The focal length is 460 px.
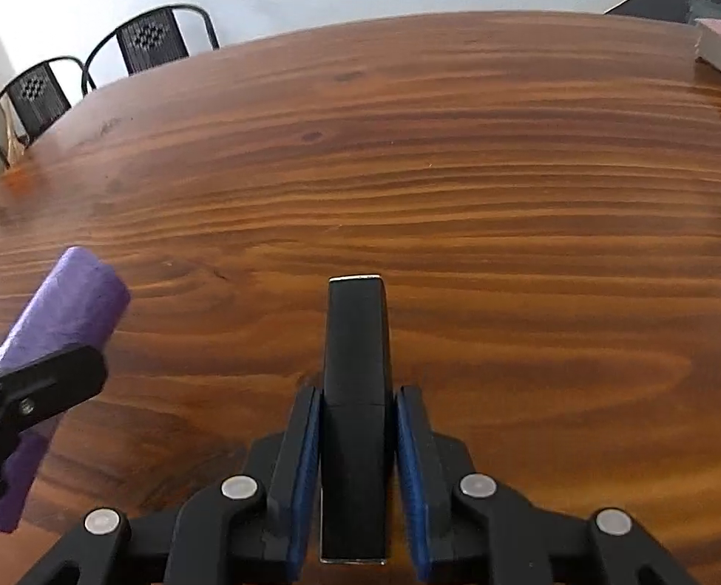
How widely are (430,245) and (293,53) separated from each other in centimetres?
36.6

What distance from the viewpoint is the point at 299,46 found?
0.474 metres

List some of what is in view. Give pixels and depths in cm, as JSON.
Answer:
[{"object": "slim black rectangular bar", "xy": [357, 371], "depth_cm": 11.8}]

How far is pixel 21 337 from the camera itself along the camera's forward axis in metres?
0.131

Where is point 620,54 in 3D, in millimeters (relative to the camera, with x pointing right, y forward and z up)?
(251, 342, 228)

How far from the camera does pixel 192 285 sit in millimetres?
222

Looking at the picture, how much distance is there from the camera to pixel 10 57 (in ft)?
6.057

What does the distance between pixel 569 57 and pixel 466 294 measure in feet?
0.983

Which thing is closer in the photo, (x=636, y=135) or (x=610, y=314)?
(x=610, y=314)

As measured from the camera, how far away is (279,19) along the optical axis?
1582 mm

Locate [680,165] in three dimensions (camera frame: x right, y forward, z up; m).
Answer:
(0.194, 0.218, 0.076)

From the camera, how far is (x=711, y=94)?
0.275 metres

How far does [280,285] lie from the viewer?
0.687 feet

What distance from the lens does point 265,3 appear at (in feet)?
5.044

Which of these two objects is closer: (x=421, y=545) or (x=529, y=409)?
(x=421, y=545)

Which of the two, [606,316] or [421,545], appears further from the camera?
[606,316]

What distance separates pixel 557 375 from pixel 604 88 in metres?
0.264

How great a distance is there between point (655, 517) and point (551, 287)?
10.2cm
